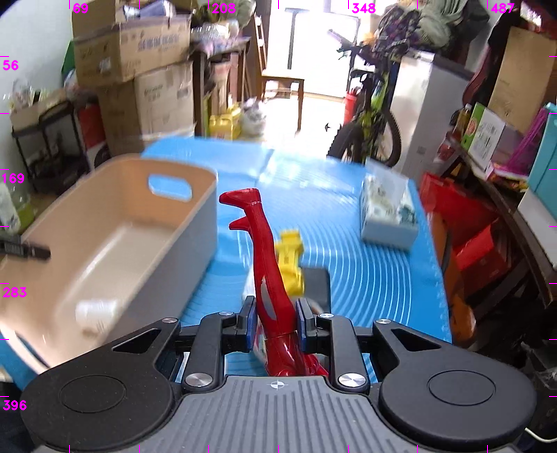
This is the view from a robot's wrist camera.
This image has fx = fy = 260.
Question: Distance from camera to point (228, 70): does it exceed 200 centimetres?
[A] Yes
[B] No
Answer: [B] No

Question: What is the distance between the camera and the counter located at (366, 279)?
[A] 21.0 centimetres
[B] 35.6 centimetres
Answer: [B] 35.6 centimetres

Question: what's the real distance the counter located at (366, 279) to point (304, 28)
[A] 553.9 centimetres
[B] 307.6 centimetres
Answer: [B] 307.6 centimetres

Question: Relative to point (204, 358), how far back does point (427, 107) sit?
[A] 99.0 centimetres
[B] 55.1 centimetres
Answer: [A] 99.0 centimetres

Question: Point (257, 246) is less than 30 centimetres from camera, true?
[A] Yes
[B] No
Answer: [A] Yes

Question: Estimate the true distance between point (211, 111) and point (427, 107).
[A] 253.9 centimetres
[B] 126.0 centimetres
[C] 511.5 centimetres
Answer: [B] 126.0 centimetres

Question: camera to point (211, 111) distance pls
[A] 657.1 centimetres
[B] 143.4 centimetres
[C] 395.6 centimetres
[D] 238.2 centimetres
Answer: [B] 143.4 centimetres

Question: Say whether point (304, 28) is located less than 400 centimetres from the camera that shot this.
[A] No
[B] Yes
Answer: [B] Yes

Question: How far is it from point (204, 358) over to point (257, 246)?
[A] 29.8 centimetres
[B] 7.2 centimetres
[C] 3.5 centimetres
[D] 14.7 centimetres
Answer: [B] 7.2 centimetres

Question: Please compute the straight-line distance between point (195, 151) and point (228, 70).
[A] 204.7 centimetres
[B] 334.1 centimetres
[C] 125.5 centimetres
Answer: [C] 125.5 centimetres

